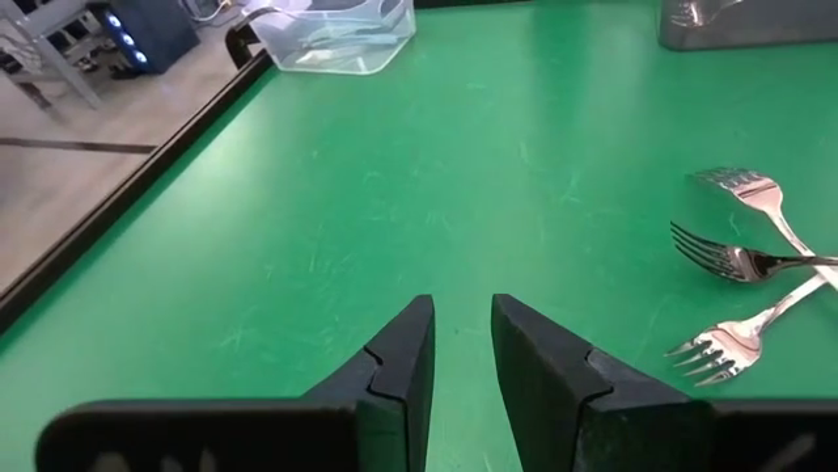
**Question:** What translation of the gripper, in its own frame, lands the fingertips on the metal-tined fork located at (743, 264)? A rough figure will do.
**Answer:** It's 18 centimeters right, 4 centimeters down and 13 centimeters forward.

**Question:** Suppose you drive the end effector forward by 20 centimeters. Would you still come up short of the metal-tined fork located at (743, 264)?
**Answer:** no

